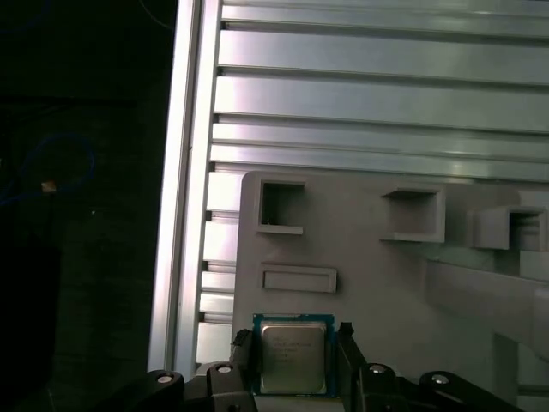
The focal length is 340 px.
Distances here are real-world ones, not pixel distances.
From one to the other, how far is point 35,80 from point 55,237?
55.7 centimetres

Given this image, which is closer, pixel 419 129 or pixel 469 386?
pixel 469 386

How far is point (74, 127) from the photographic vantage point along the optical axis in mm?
1161

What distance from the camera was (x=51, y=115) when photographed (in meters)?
1.165

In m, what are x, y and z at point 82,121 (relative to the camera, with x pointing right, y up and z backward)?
(-0.657, 0.308, -1.162)

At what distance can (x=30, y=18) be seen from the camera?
47.17 inches

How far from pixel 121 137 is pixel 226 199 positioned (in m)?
1.031

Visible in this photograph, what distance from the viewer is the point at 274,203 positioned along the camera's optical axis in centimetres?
26.6

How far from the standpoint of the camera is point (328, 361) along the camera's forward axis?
6.02 inches

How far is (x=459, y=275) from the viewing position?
0.207 meters

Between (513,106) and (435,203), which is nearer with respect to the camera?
(435,203)

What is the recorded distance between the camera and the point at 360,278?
0.261 metres

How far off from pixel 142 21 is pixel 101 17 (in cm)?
15.1

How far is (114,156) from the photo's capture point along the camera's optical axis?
115.0 cm

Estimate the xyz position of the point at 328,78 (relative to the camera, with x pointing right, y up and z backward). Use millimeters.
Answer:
(46, 110, -282)

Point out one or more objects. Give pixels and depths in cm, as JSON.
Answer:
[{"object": "cpu", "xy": [293, 355], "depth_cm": 15.2}, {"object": "grey holder block", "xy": [386, 284], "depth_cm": 26.0}]

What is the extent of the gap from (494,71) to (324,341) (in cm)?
26.5

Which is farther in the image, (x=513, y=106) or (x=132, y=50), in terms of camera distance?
(x=132, y=50)
